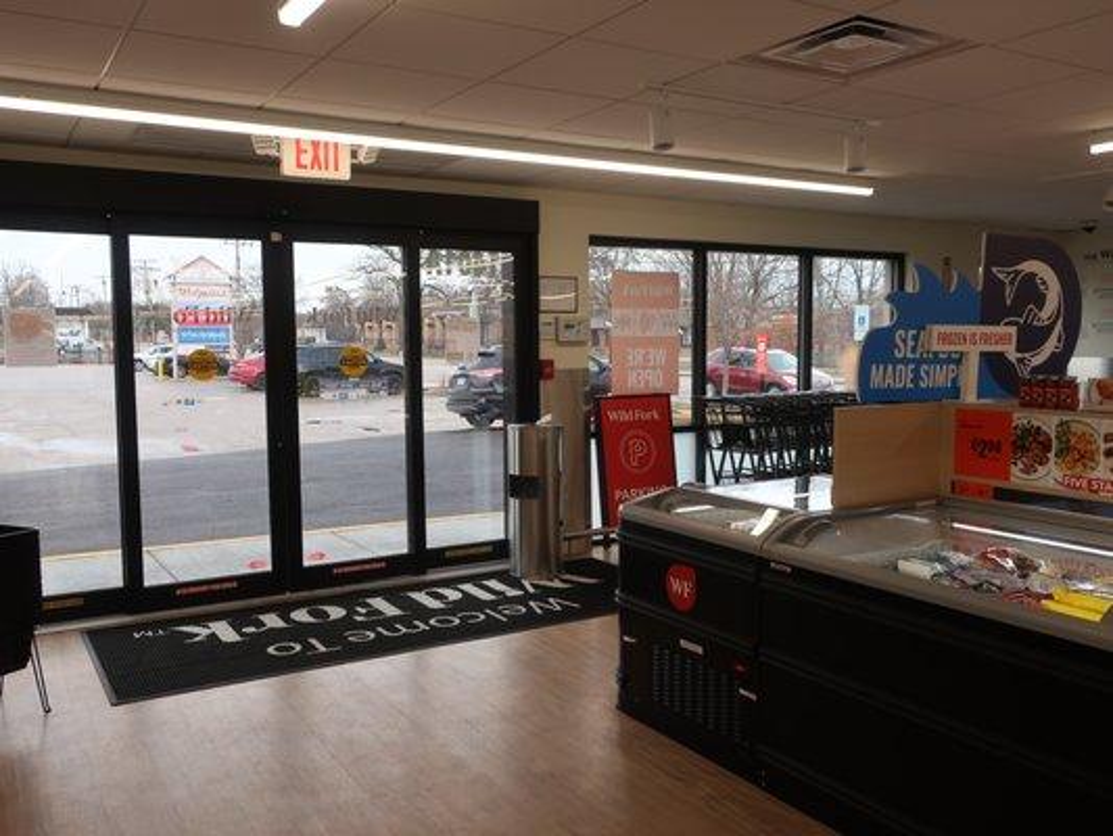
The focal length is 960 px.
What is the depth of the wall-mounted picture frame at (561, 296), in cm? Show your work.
Edge pixels: (539, 294), (579, 294)
Actual span ≈ 28.7 cm
Span in the image = 579 − 539 = 40 px
Distance from the camera = focal length × actual span ÷ span in the image = 960 × 28.7 ÷ 40 = 688.8 cm
